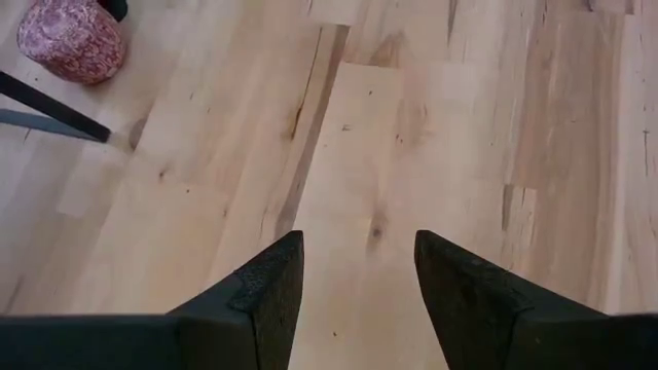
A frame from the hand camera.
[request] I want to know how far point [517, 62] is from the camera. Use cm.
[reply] 21.1 cm
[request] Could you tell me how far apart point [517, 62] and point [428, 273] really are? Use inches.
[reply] 7.1 in
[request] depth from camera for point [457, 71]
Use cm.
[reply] 21.6 cm
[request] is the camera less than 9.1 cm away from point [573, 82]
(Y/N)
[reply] N
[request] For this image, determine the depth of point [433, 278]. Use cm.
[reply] 9.1 cm
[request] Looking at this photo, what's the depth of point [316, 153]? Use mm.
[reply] 216 mm
